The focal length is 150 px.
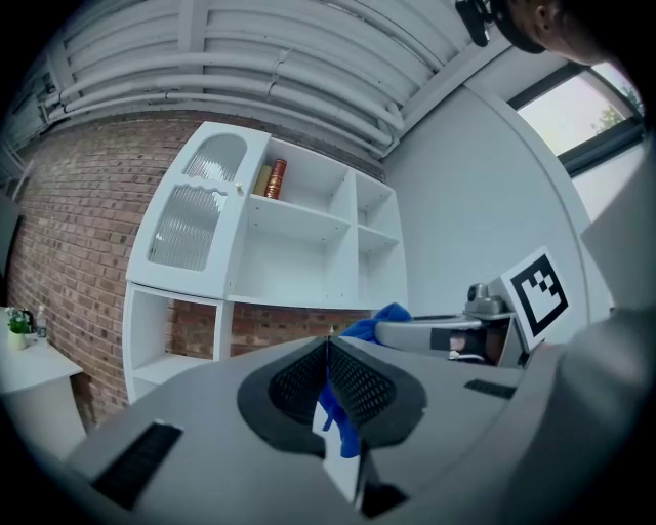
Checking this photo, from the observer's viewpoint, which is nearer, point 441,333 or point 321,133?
point 441,333

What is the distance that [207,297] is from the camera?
335 mm

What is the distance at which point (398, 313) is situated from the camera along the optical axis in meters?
0.153

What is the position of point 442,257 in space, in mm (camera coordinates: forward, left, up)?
(820, -697, 19)

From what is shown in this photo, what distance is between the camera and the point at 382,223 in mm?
854

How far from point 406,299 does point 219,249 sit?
2.400 ft

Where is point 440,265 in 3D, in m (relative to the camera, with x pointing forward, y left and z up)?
(0.824, -0.684, -0.025)

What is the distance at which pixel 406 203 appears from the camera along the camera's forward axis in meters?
1.114

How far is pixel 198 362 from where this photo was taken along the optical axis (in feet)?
1.455

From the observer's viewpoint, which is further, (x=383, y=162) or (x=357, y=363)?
(x=383, y=162)

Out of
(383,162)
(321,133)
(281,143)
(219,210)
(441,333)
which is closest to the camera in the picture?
(441,333)

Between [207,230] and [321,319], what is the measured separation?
25.18 inches

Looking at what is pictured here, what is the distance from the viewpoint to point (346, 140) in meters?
1.203

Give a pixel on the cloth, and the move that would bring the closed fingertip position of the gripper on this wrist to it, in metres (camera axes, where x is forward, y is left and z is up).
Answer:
(377,317), offset (0.060, -0.050, -0.012)

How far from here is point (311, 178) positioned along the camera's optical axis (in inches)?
29.63

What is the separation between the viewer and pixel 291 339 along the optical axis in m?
0.684

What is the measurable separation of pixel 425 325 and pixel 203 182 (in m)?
0.613

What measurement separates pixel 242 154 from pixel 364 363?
67.3 cm
